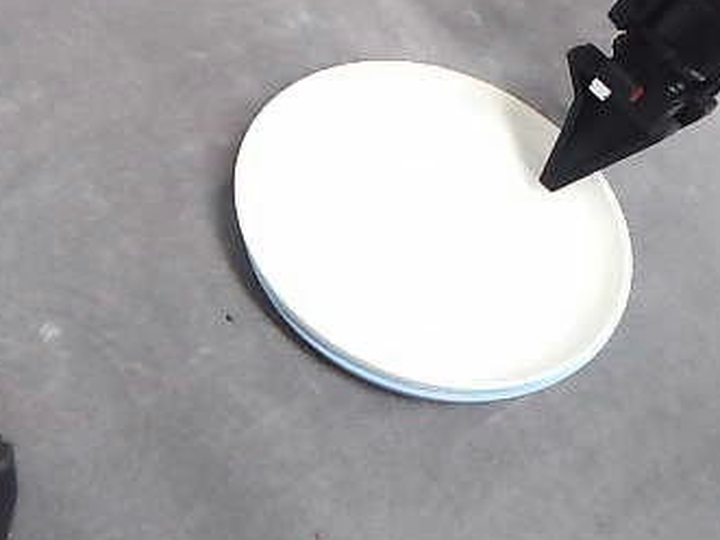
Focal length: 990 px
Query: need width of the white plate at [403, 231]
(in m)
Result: roughly 0.207 m
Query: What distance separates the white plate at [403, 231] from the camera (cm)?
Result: About 50.4 cm from the camera.
